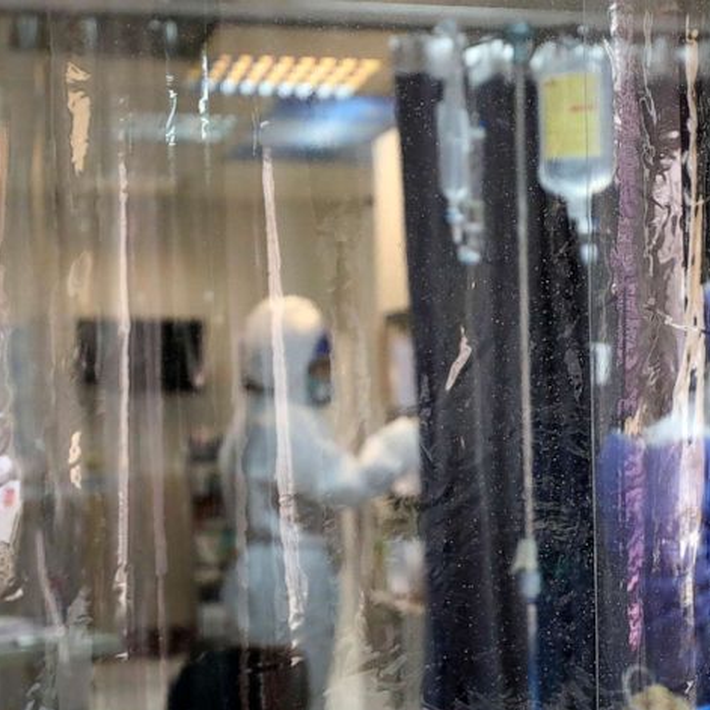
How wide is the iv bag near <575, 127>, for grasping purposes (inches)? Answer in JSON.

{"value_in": 4.4}

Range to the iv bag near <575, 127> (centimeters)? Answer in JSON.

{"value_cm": 300.9}

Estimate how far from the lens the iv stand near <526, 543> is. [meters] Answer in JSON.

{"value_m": 3.024}

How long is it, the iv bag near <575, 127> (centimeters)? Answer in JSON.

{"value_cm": 33.9}

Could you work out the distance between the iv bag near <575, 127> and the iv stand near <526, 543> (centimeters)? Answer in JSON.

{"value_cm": 63.9}

